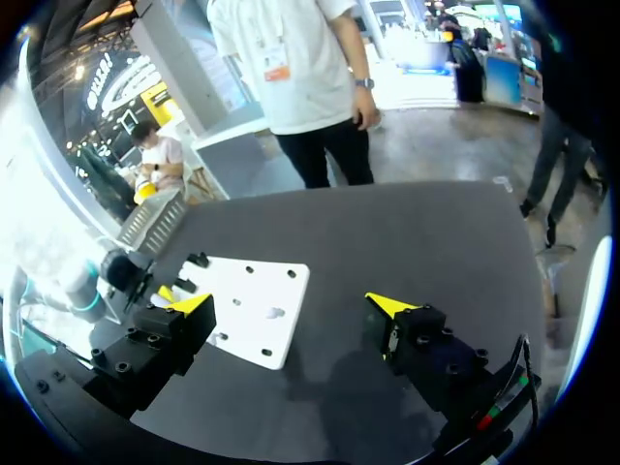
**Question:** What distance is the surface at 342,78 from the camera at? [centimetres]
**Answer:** Depth: 53.8 cm.

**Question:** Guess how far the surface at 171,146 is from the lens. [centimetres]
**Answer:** Depth: 136.2 cm.

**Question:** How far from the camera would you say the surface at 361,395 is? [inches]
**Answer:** The camera is 6.4 in from the surface at 361,395.

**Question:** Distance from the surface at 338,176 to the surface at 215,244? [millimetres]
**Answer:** Roughly 841 mm.

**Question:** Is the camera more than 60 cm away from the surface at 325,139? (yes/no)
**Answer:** Yes

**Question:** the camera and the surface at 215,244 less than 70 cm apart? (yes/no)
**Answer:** Yes

